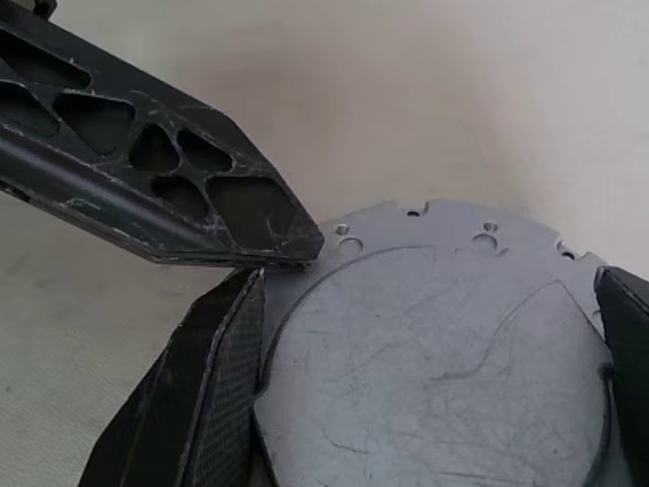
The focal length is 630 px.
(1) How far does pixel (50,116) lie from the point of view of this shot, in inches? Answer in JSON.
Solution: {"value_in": 4}
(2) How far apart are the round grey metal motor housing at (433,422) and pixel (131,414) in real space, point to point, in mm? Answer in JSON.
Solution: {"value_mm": 40}
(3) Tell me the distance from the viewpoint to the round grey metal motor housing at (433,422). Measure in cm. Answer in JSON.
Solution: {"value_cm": 9}
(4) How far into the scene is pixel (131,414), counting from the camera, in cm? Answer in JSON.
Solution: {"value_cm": 7}
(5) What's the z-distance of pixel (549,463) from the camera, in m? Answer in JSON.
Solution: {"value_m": 0.08}
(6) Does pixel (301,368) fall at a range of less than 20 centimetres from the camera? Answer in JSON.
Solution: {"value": true}
